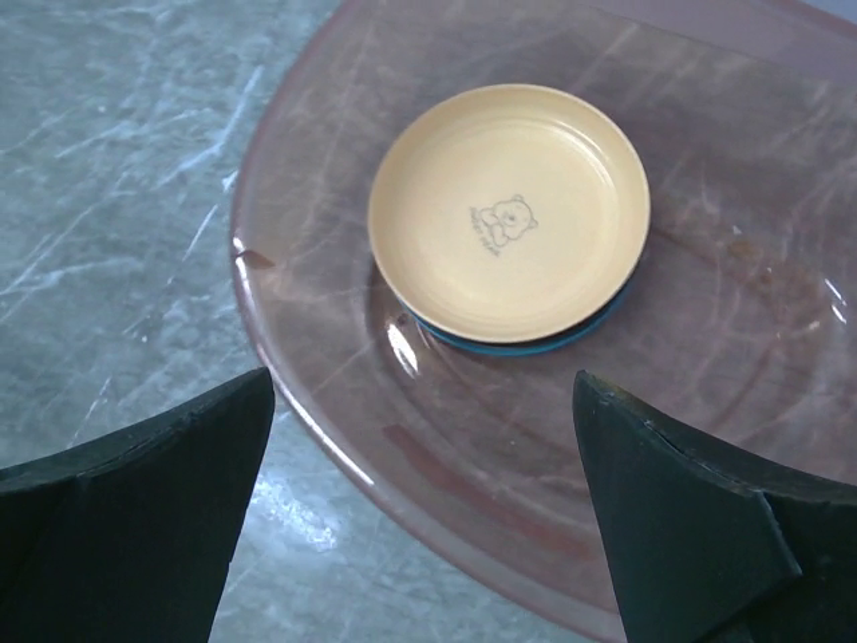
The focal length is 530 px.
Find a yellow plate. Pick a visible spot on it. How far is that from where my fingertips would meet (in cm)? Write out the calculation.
Where the fingertips would meet: at (419, 384), depth: about 14.9 cm
Yellow plate: at (510, 197), depth: about 40.2 cm
Forward = object depth - fingertip depth = 40.2 - 14.9 = 25.3 cm
Right of the fingertips: about 6.0 cm
Down from the fingertips: about -11.1 cm
Total distance = sqrt(forward^2 + right^2 + down^2) = sqrt(25.3^2 + 6.0^2 + (-11.1)^2) = 28.3 cm
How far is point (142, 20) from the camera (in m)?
0.553
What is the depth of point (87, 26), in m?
0.563
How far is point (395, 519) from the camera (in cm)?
24.4
